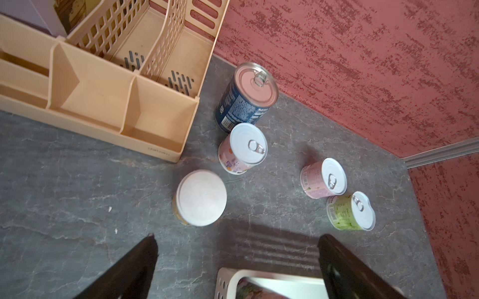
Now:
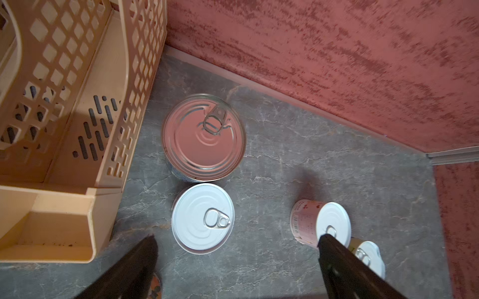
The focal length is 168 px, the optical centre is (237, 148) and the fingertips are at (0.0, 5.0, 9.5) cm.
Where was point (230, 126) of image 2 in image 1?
[268, 84]
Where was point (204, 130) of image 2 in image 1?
[254, 82]
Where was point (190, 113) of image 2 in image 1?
[247, 72]
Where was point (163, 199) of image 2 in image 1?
[212, 142]
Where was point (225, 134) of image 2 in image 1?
[265, 88]
